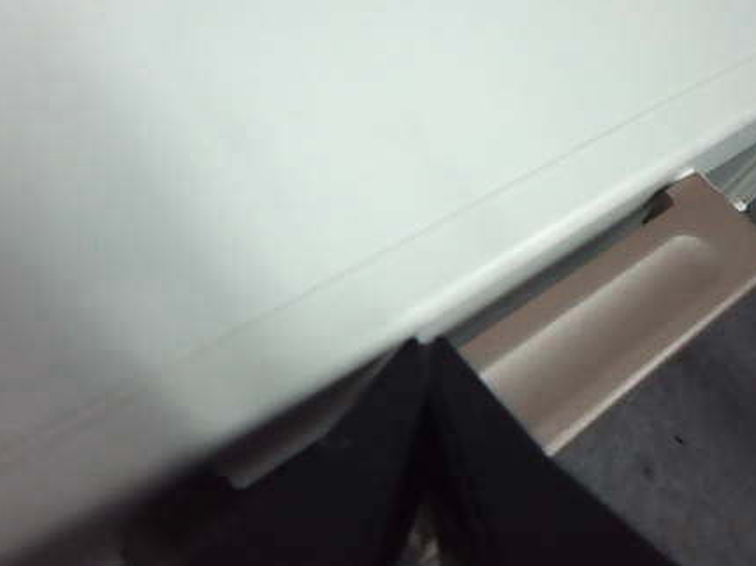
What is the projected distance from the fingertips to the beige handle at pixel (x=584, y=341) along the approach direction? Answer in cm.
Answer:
about 1.7 cm
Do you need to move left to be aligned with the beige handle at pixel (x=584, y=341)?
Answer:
no
